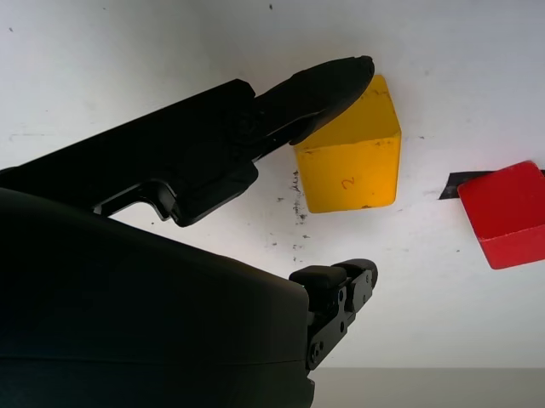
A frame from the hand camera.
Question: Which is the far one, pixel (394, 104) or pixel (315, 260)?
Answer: Pixel (315, 260)

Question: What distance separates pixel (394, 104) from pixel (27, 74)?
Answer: 0.196 m

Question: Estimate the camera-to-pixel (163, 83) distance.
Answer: 0.176 m

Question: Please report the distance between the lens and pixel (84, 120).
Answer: 0.196 m

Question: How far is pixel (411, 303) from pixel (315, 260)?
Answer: 0.165 m

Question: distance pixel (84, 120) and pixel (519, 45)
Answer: 0.233 m

